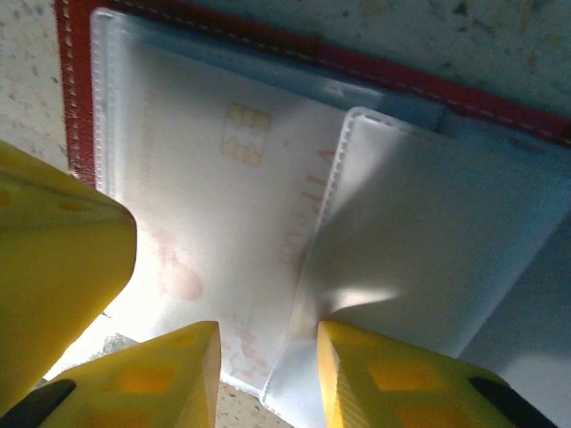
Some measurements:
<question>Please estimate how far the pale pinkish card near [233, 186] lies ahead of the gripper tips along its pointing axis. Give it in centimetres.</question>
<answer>0.7 centimetres</answer>
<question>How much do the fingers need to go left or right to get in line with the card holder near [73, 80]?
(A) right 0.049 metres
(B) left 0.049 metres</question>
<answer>(B) left 0.049 metres</answer>
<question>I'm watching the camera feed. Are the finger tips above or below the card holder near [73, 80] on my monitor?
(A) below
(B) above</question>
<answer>(A) below</answer>
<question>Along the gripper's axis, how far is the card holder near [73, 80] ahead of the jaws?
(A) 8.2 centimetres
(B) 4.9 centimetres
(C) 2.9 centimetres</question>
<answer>(C) 2.9 centimetres</answer>
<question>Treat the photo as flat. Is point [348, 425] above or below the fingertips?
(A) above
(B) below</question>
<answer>(B) below</answer>
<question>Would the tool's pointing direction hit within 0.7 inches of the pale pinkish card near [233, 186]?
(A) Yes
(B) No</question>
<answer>(B) No</answer>
